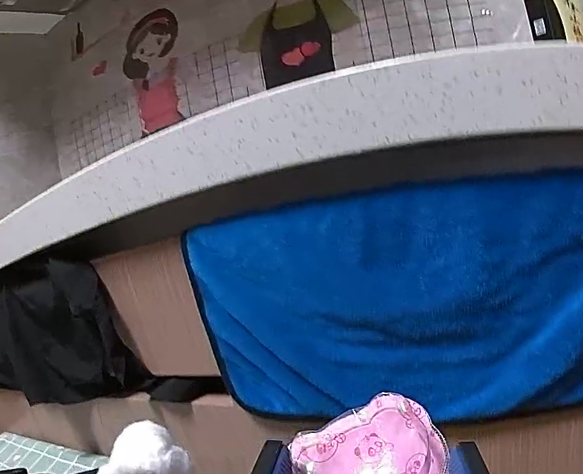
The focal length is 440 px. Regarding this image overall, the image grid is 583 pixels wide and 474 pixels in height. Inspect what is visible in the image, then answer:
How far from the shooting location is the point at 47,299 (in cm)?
44.1

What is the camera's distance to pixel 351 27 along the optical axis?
81.6 centimetres

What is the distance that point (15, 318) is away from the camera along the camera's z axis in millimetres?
492

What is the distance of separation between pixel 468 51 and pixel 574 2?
43.4 centimetres

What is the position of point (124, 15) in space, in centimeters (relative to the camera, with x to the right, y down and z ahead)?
(-48.0, -63.7, 104.4)

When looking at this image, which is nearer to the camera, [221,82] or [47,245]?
[47,245]

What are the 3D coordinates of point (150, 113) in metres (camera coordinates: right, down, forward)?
(-0.369, -0.331, 1.061)

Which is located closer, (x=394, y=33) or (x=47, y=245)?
(x=47, y=245)

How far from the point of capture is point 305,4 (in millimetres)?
845

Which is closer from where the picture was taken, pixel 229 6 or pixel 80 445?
pixel 80 445

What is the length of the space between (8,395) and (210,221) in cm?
57.8

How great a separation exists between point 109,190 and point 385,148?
23.2cm

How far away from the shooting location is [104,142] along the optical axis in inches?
45.19

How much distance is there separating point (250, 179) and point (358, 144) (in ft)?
0.278

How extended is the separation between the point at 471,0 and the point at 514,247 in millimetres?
694

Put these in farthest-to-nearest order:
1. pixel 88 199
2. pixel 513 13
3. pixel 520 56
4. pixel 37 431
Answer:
pixel 513 13, pixel 37 431, pixel 88 199, pixel 520 56

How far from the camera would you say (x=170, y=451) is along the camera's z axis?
16.9cm

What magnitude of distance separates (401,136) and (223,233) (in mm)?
151

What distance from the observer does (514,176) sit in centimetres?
24.1

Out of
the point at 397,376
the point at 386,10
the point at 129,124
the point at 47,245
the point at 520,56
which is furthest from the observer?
the point at 129,124

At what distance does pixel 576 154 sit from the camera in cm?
22.2

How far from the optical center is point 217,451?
39.8 cm

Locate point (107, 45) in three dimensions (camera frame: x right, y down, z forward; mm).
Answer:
(-535, -569, 1085)
